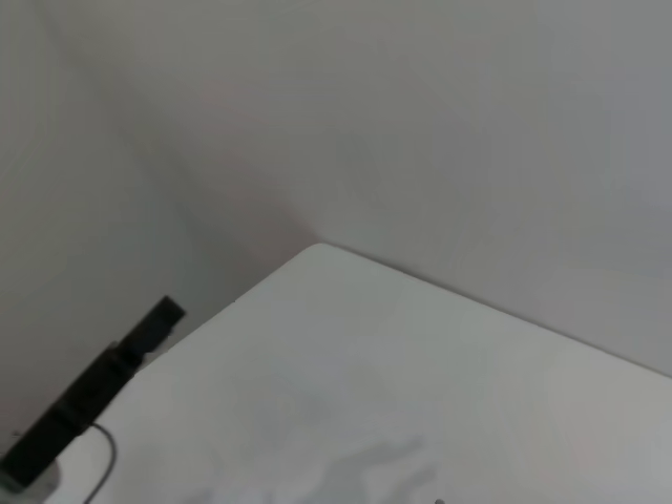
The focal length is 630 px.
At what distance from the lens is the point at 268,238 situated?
1011 mm

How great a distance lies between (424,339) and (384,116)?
0.239m

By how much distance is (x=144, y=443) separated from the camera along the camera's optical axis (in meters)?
0.716

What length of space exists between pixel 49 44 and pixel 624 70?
93.2 centimetres

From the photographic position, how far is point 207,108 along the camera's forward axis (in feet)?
2.686

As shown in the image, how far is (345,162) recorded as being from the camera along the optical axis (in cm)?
64.0

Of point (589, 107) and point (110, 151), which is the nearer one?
point (589, 107)

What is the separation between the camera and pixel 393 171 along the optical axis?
0.584m

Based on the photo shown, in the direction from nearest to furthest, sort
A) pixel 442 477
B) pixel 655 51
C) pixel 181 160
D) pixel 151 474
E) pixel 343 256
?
pixel 655 51
pixel 442 477
pixel 151 474
pixel 343 256
pixel 181 160

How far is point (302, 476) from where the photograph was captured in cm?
57.0

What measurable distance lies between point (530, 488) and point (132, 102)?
0.878 meters

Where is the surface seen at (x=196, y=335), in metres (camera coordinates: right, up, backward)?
(-0.198, -0.111, -0.862)

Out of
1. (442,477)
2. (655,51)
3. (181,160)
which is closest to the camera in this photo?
(655,51)

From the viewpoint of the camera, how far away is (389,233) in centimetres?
68.9

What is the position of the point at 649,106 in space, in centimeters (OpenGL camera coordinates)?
(15.6, 7.5, -32.8)

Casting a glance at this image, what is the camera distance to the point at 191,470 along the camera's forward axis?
2.109 ft

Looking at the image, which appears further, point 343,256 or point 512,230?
point 343,256

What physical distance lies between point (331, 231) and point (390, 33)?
0.376 m

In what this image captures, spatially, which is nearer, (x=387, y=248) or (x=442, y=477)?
(x=442, y=477)

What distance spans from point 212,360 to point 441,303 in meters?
0.301

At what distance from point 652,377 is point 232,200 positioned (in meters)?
0.695

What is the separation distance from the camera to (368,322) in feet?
2.337

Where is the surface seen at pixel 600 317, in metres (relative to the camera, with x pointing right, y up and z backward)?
(0.200, -0.050, -0.499)
